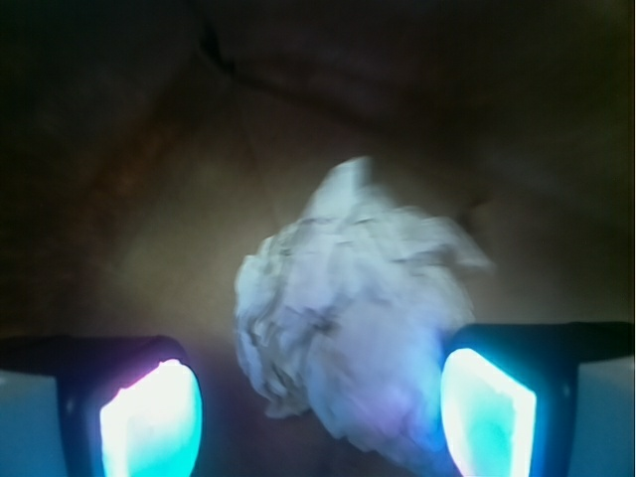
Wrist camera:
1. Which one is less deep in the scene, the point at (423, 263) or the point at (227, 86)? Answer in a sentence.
When the point at (423, 263) and the point at (227, 86) are compared by distance to the camera, the closer is the point at (423, 263).
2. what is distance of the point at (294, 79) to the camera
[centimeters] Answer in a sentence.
The point at (294, 79) sits 10.5 cm from the camera.
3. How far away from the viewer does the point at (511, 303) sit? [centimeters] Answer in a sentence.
In camera coordinates, the point at (511, 303) has a depth of 9.7 cm.
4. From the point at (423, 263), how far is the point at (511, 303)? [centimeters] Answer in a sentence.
distance from the point at (423, 263) to the point at (511, 303) is roughly 4.9 cm
